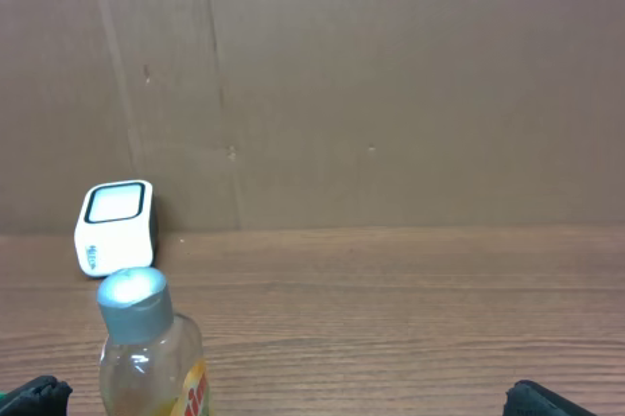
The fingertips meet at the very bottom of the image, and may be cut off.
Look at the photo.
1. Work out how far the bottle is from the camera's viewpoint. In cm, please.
It's 20.2 centimeters away.
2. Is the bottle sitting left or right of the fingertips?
That's left.
